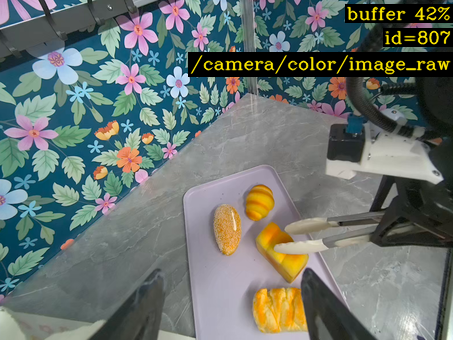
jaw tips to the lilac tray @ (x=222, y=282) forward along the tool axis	8 inches
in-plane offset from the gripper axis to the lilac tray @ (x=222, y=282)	1 inch left and 11 inches down
